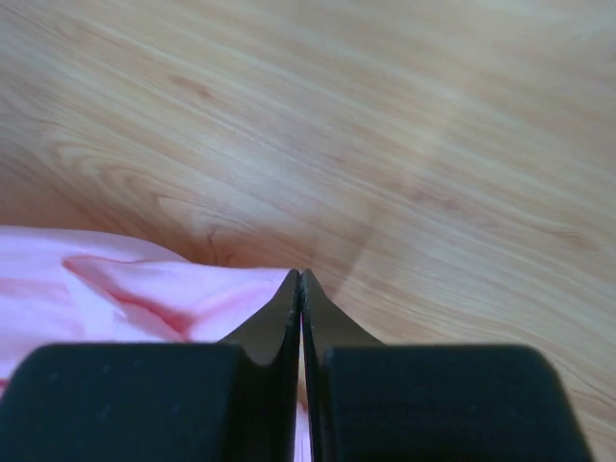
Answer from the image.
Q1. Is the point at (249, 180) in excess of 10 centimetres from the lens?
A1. Yes.

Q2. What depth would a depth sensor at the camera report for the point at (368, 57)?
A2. 18.3 centimetres.

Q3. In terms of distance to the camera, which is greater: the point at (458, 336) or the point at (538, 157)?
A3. The point at (458, 336).

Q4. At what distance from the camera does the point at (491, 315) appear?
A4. 19.9 centimetres.

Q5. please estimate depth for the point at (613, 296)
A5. 18.6 centimetres.

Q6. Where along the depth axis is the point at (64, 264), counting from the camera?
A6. 20.0 centimetres.

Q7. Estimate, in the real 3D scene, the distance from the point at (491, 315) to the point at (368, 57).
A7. 14.9 centimetres.

